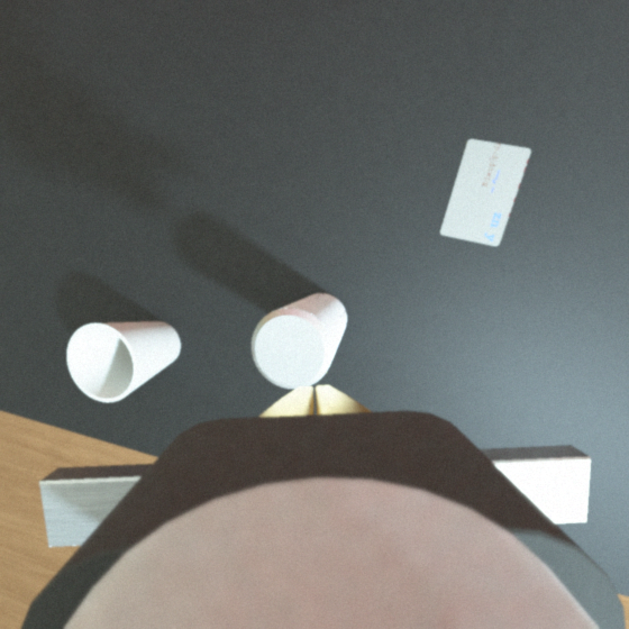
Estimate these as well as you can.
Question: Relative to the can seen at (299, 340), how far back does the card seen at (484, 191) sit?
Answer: The card seen at (484, 191) is farther by 8.7 centimeters.

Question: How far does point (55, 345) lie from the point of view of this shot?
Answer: The camera is 38.1 centimeters from point (55, 345).

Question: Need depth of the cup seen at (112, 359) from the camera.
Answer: Its depth is about 31.8 centimeters.

